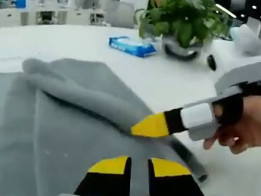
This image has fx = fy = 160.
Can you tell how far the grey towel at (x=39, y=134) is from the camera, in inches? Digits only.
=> 7
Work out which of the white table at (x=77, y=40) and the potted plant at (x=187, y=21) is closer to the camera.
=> potted plant
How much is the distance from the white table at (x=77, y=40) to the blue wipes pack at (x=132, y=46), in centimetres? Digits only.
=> 24
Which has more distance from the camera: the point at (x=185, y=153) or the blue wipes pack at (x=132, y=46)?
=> blue wipes pack at (x=132, y=46)
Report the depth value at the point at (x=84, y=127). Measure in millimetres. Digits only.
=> 202
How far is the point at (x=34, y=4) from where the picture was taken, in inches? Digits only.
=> 86
